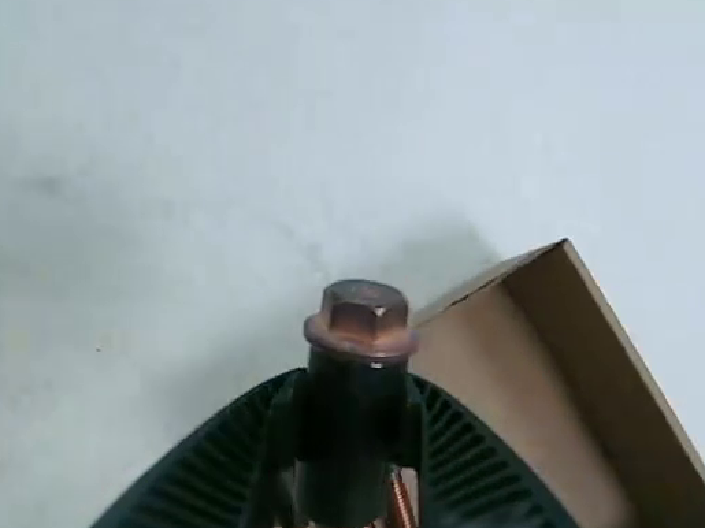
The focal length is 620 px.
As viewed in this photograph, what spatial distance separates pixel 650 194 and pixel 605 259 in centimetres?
4.3

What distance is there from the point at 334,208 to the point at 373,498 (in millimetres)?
160

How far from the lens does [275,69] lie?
275 mm

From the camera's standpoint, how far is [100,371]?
0.785 ft

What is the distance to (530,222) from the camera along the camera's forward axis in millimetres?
285

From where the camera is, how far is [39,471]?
0.752 ft

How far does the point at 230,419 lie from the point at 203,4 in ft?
0.72

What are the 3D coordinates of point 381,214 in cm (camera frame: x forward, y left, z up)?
(27.2, -1.3, 2.2)

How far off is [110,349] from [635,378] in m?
0.20

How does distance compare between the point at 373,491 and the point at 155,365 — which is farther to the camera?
the point at 155,365

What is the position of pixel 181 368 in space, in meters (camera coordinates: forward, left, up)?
(0.245, 0.067, -0.041)

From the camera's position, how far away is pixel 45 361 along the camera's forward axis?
9.32 inches

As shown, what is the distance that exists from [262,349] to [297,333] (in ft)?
0.05

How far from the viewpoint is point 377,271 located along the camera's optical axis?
0.27 metres

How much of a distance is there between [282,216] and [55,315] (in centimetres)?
9.6

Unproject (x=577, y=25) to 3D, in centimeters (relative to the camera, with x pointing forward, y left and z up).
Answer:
(31.0, -11.2, 11.9)

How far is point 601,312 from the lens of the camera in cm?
22.8

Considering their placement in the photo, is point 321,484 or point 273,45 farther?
point 273,45

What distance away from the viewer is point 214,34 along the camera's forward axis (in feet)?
0.90

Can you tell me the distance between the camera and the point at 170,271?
9.88 inches
